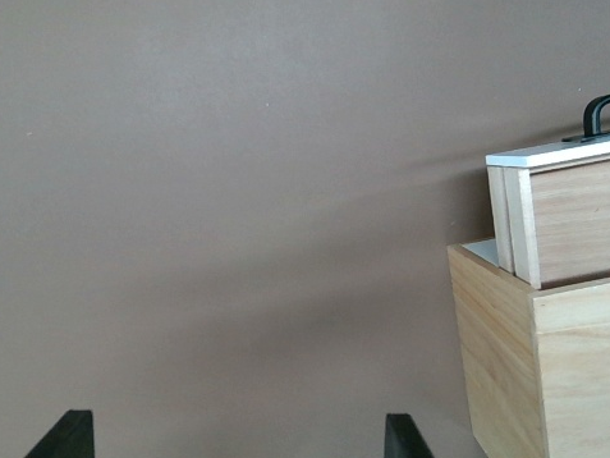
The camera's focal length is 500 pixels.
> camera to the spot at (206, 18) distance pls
53.8 cm.
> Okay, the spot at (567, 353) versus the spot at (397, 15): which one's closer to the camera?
The spot at (567, 353).
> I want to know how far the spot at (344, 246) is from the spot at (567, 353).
26.0 cm.
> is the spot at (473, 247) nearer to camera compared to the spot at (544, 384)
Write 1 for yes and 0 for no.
0
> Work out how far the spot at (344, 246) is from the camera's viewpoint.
59.5 cm.
